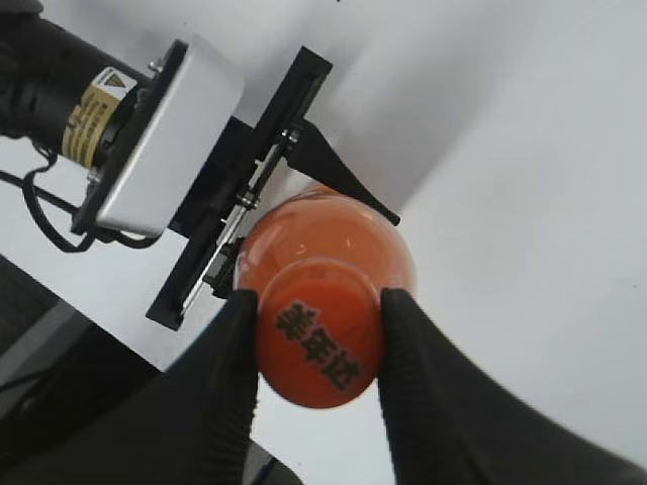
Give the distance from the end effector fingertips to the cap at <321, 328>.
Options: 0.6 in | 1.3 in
0.6 in
